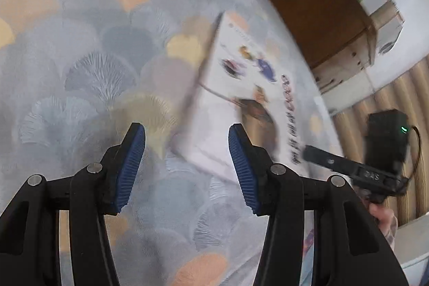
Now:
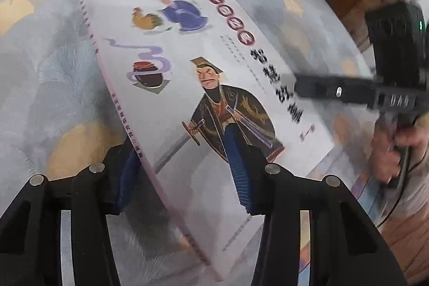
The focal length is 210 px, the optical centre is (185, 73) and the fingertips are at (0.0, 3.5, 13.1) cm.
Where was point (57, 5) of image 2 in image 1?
[42, 40]
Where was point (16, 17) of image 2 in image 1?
out of view
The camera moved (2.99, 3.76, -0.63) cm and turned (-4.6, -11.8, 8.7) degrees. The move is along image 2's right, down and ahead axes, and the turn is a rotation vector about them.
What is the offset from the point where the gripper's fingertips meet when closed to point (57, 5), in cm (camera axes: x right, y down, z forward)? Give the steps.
Match in image 1: (42, 40)
Lens distortion: too large to triangulate
Depth by eye ≈ 15.0 cm
Right of the camera ≈ -11.0 cm
Down from the camera ≈ -5.8 cm
From the fingertips = (right, down, depth) − fingertips = (-11.0, -5.8, 15.0) − (0.0, 3.5, 13.1) = (-11.0, -9.3, 1.9) cm
Is that point where the fingertips would close? no
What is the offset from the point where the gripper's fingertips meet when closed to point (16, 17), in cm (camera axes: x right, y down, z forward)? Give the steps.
Match in image 1: out of view, so can't triangulate
Depth by eye ≈ 13.0 cm
Right of the camera ≈ -14.1 cm
Down from the camera ≈ -4.7 cm
From the fingertips = (right, down, depth) − fingertips = (-14.1, -4.7, 13.0) − (0.0, 3.5, 13.1) = (-14.1, -8.2, -0.1) cm
Is that point where the fingertips would close? no
